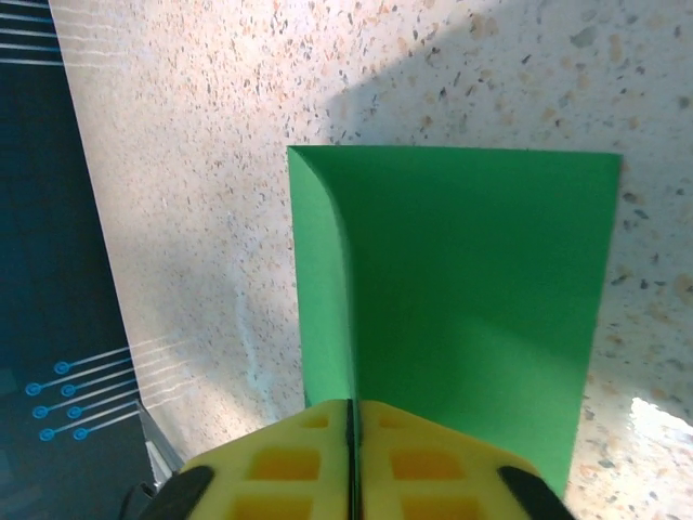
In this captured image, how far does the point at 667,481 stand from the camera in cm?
8.8

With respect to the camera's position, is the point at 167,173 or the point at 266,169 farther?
the point at 167,173

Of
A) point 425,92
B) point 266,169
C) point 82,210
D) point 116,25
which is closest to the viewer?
point 425,92

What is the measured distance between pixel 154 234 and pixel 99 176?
0.23 metres

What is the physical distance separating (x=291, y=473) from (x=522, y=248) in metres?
0.06

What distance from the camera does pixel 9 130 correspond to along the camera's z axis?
1.839 feet

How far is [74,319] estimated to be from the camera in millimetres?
626

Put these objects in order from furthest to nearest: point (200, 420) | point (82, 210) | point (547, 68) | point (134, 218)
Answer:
point (82, 210), point (134, 218), point (200, 420), point (547, 68)

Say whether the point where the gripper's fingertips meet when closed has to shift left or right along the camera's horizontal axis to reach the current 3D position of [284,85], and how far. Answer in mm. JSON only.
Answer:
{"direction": "left", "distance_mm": 27}

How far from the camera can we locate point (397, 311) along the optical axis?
99 millimetres

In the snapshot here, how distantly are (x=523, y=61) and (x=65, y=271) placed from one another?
0.69 meters

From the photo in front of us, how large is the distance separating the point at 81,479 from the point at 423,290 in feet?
2.56

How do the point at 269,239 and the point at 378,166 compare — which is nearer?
the point at 378,166

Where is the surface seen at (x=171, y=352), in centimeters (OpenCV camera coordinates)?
(-17.6, 8.8, 42.2)

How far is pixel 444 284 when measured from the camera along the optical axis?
97 millimetres

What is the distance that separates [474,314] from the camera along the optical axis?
0.10 m

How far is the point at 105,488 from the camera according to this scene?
679 mm

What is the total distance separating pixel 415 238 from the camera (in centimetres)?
9.4

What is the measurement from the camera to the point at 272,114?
7.04 inches

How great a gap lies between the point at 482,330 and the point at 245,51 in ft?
0.52

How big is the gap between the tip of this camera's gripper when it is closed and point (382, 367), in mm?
16

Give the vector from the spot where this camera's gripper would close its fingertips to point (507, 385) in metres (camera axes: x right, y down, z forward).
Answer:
(0.038, -0.005, 0.010)

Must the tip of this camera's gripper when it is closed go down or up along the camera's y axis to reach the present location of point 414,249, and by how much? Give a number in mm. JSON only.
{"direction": "up", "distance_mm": 38}

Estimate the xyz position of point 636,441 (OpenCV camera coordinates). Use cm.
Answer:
(6.3, 3.9, 9.1)

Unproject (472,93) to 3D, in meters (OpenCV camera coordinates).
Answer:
(0.031, -0.042, 0.104)

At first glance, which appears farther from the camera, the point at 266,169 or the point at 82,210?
the point at 82,210

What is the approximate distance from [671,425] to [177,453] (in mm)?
557
